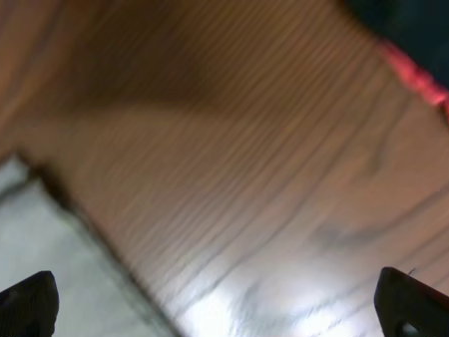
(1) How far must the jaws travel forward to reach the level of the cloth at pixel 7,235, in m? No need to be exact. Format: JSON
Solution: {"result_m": 0.09}
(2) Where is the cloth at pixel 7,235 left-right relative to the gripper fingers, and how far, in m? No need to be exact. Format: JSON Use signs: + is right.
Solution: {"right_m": -0.13}
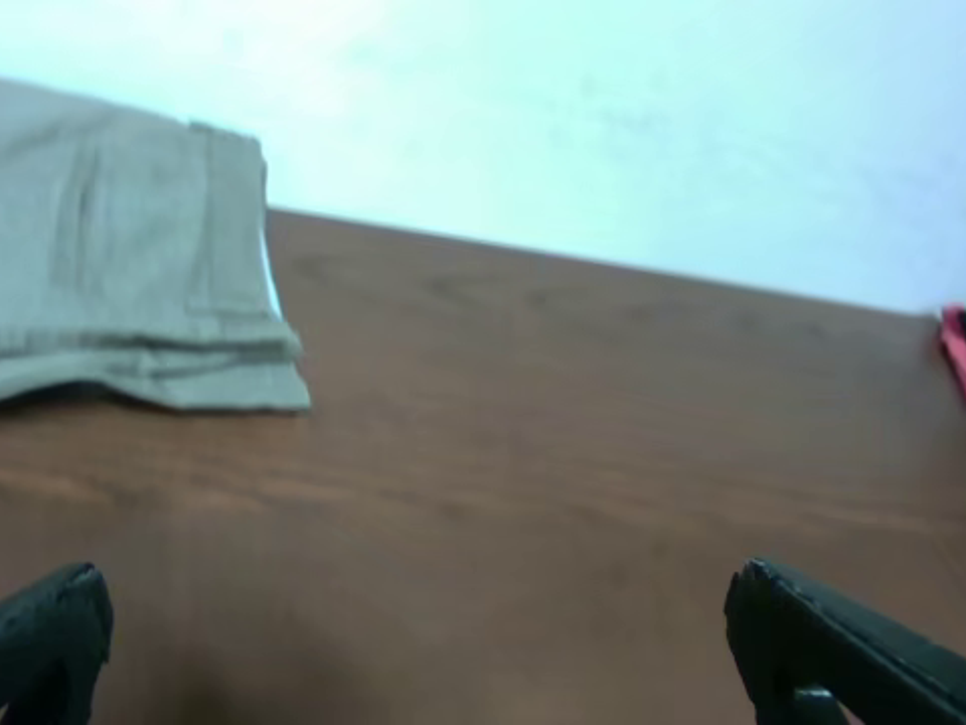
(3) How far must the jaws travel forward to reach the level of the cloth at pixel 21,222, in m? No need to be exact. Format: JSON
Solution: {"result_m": 0.26}
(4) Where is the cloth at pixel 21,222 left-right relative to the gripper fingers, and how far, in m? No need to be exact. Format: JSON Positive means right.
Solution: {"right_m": -0.21}
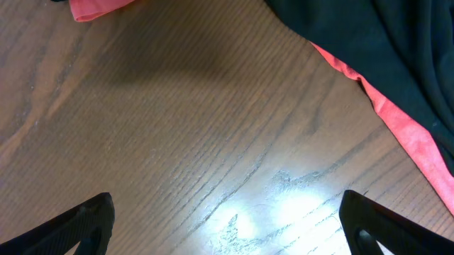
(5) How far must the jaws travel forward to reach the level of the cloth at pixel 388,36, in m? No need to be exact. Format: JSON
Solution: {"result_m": 0.12}
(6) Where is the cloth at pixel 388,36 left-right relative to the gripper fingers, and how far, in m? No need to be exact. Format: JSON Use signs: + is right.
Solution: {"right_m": 0.13}
